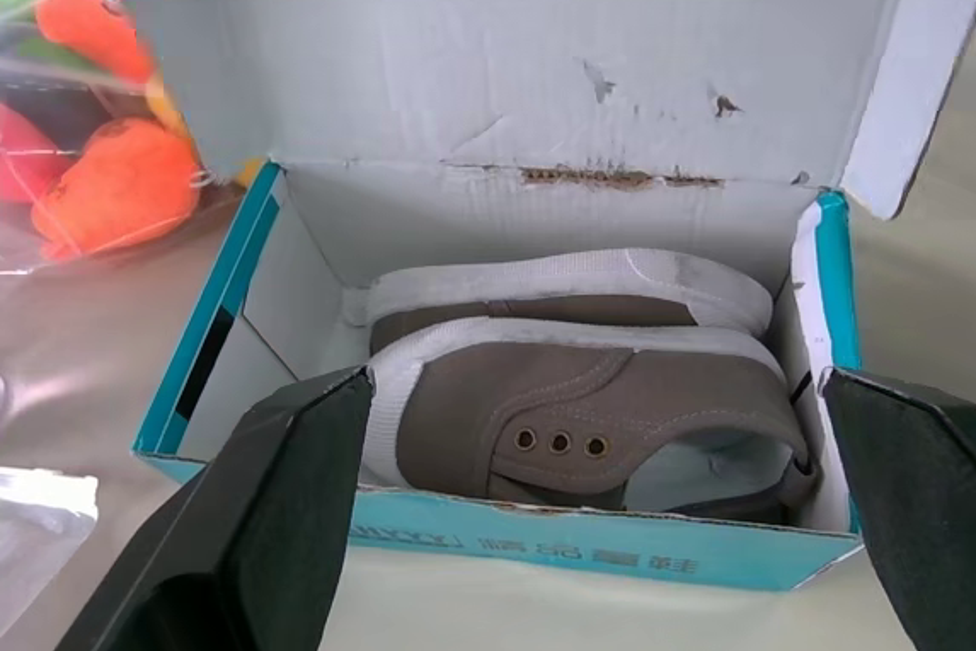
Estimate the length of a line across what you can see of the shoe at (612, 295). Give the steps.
Actual size ≈ 18.0 cm
Edges: (344, 306), (765, 289)
Apparent size = √((765 - 344)² + (306 - 289)²) = 421 px
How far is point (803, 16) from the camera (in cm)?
18.8
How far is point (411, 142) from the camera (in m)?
0.240
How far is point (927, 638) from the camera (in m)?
0.077
